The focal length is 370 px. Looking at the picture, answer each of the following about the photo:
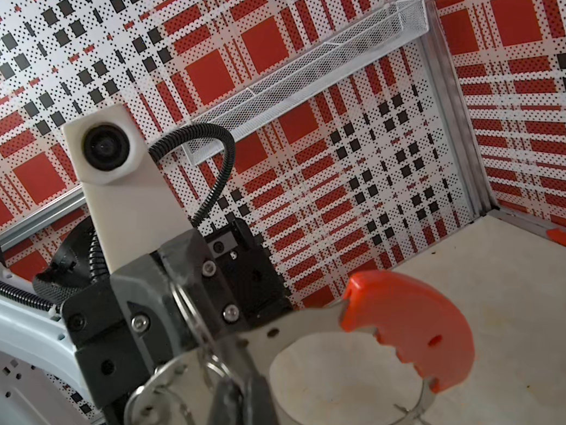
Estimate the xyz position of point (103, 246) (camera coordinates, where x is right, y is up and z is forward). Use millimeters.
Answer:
(-87, -15, 168)

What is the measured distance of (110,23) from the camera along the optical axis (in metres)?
0.59

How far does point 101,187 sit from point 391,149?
697 mm

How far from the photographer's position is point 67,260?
9.45 inches

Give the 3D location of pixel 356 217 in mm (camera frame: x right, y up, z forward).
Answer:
(153, -9, 810)

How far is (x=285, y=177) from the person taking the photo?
0.75m

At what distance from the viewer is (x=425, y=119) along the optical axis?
0.78m

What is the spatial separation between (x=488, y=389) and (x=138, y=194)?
20.24 inches

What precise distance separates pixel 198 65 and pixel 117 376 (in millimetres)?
588

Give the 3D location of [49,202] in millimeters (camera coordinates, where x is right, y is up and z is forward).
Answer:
(-445, 17, 646)

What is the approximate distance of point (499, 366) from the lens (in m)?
0.52

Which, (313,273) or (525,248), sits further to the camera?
(313,273)

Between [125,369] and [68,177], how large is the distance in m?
0.60

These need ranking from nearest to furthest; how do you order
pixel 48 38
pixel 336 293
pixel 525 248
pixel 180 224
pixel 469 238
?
pixel 180 224 → pixel 48 38 → pixel 525 248 → pixel 469 238 → pixel 336 293

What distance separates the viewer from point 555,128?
0.62 metres

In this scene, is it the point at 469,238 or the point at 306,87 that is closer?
the point at 306,87

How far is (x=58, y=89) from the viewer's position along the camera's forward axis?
600 millimetres

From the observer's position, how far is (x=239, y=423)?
8.0cm

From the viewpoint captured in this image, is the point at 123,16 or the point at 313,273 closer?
the point at 123,16

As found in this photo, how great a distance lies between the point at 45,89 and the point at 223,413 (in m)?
0.70

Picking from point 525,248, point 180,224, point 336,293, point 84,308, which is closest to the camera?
point 84,308

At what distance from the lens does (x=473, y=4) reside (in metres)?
0.62

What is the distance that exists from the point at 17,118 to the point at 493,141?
886 mm
